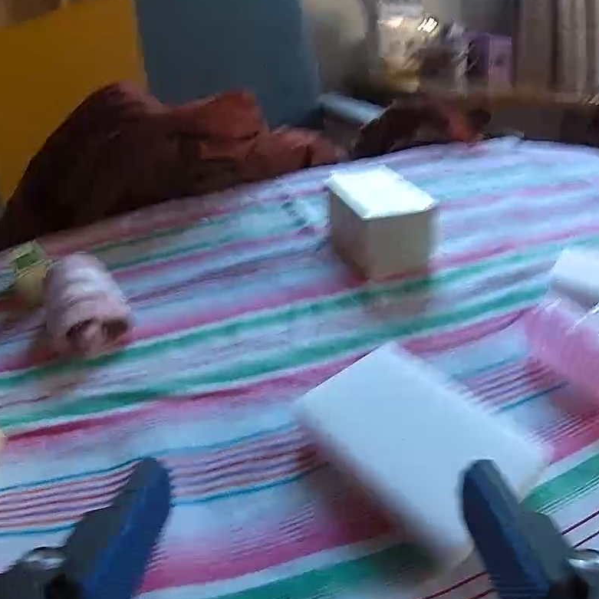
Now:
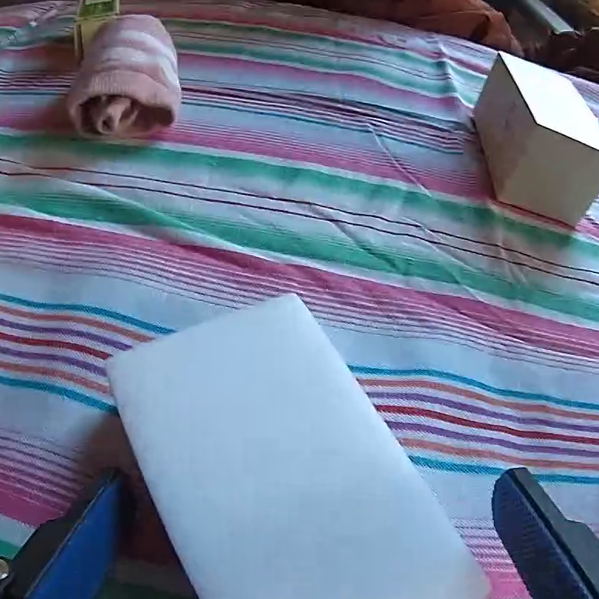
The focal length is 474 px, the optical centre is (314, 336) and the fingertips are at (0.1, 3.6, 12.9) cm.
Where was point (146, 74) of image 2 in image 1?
[101, 298]
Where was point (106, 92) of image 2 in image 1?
[80, 320]
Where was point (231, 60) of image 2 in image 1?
[147, 267]
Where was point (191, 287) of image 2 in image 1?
[209, 418]
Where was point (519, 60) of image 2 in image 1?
[345, 167]
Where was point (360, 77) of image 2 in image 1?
[239, 242]
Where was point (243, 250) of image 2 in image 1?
[229, 384]
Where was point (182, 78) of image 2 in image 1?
[124, 292]
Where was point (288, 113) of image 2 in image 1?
[206, 289]
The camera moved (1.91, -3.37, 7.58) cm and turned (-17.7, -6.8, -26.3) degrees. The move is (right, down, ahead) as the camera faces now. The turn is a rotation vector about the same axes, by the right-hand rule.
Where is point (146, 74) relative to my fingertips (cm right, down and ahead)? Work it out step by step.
Match in image 1: (101, 298)
Lens distortion: too large to triangulate
Estimated depth ≈ 18.6 cm
Right of the camera ≈ -7.8 cm
Down from the camera ≈ -12.2 cm
From the fingertips = (right, down, depth) - fingertips = (-7.8, -12.2, 18.6) - (0.1, 3.6, 12.9) = (-7.9, -15.8, 5.7) cm
Between the fingers? no
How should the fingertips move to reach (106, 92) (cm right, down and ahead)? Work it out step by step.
Match in image 1: (80, 320)
Lens distortion: too large to triangulate
Estimated depth ≈ 17.4 cm
Right of the camera ≈ -9.2 cm
Down from the camera ≈ -10.8 cm
From the fingertips = (right, down, depth) - fingertips = (-9.2, -10.8, 17.4) - (0.1, 3.6, 12.9) = (-9.3, -14.4, 4.5) cm
Between the fingers? no
